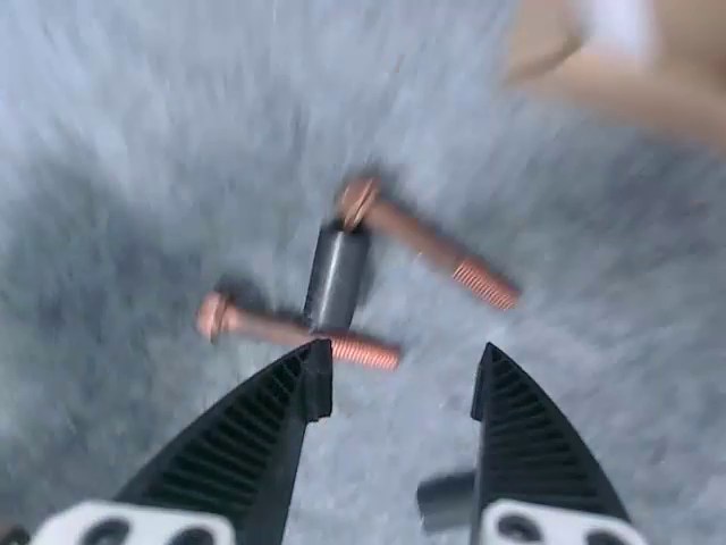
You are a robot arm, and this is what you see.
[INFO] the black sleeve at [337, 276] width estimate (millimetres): 18
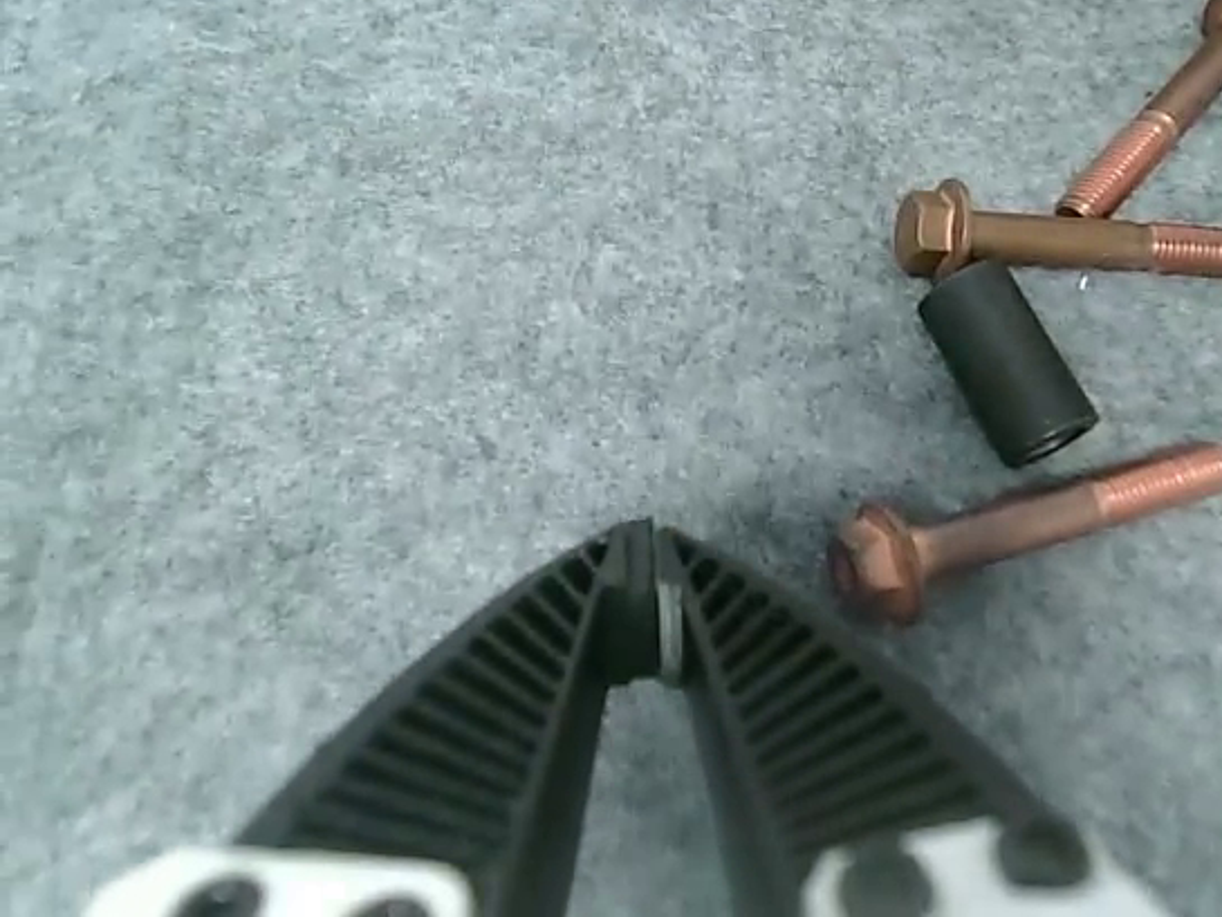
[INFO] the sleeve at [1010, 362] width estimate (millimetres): 18
